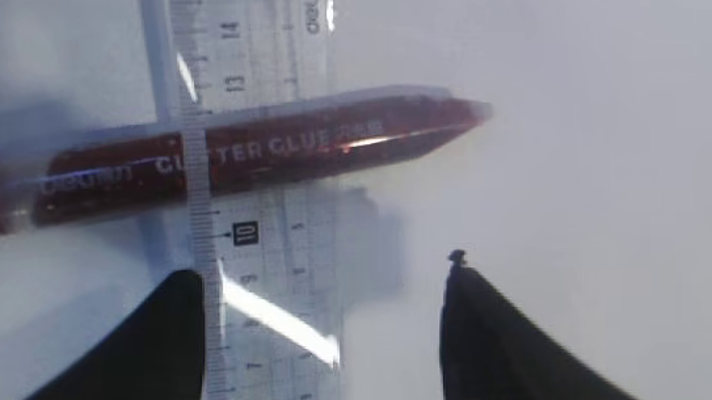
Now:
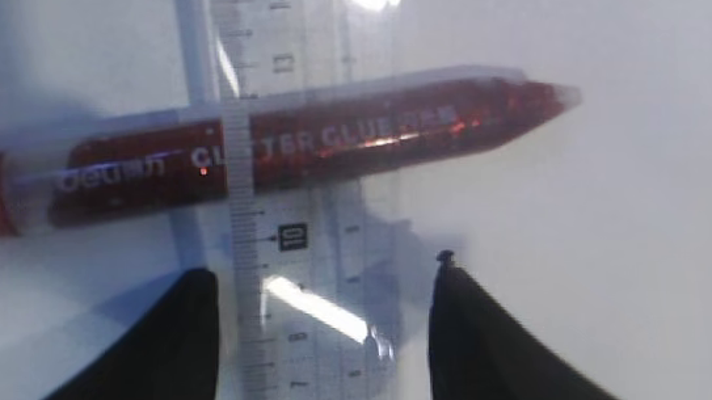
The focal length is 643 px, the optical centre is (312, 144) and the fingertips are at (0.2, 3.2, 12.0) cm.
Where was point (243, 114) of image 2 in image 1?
[200, 127]
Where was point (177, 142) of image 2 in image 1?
[144, 152]
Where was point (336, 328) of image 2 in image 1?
[286, 314]
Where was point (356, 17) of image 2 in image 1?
[295, 45]
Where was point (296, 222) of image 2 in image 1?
[248, 220]
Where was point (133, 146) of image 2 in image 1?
[105, 155]
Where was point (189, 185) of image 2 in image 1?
[153, 188]
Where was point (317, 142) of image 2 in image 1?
[265, 150]
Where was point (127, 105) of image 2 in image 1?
[102, 121]
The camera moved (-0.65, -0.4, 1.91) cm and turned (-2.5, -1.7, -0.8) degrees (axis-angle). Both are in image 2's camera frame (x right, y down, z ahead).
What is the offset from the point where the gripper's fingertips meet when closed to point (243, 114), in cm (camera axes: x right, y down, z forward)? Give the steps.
Match in image 1: (200, 127)
Lens distortion: small
With the camera's turn undone = (200, 127) rotated by (2.5, 1.7, 0.8) degrees = (220, 98)
Shift in x = 220 - 243 = -23 px
Pixels from centre = 220 - 312 = -92 px
Depth = (focal length * move right - pixels from centre * move ahead) / shift = (643 * (-0.65) - (-92) * 1.91) / (-23) = (-417.95 - (-175.72)) / (-23) = -242.23 / (-23) = 10.5 cm
Right of the camera = (x - centre x) * depth / focal length = (243 - 312) * 10.5 / 643 = -1.1 cm
Down from the camera = (y - centre y) * depth / focal length = (114 - 144) * 10.5 / 643 = -0.5 cm
From the fingertips = (right, down, depth) - fingertips = (-1.1, -0.5, 10.5) - (0.2, 3.2, 12.0) = (-1.3, -3.7, -1.5) cm
Would the fingertips close on that exact spot? no
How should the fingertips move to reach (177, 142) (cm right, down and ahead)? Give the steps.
Match in image 1: (144, 152)
Lens distortion: small
With the camera's turn undone = (144, 152) rotated by (2.5, 1.7, 0.8) degrees = (164, 122)
Shift in y = 122 - 142 = -20 px
Pixels from centre = 122 - 144 = -22 px
Depth = (focal length * move down - pixels from centre * move ahead) / shift = (643 * (-0.4) - (-22) * 1.91) / (-20) = (-257.2 - (-42.02)) / (-20) = -215.18 / (-20) = 10.8 cm
Right of the camera = (x - centre x) * depth / focal length = (177 - 312) * 10.8 / 643 = -2.3 cm
Down from the camera = (y - centre y) * depth / focal length = (142 - 144) * 10.8 / 643 = 0.0 cm
From the fingertips = (right, down, depth) - fingertips = (-2.3, 0.0, 10.8) - (0.2, 3.2, 12.0) = (-2.5, -3.2, -1.2) cm
Would the fingertips close on that exact spot? no
